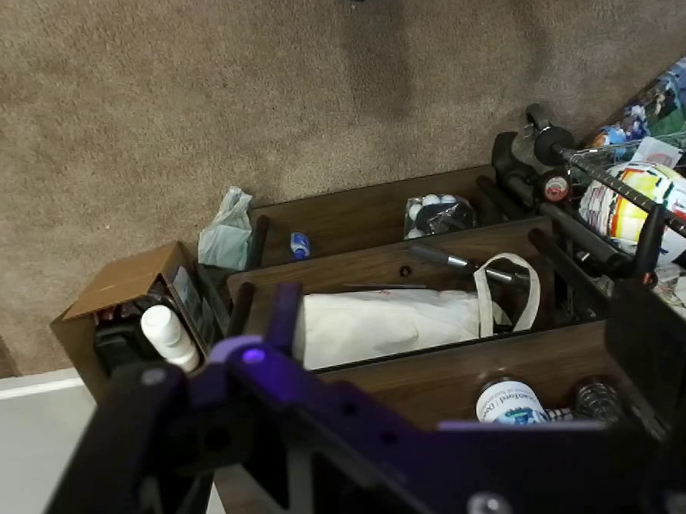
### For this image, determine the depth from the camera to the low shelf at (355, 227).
It's 1.47 meters away.

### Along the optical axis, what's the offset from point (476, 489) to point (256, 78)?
Point (256, 78) sits 1.26 meters further back.

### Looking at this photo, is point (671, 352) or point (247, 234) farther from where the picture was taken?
The farther one is point (247, 234).

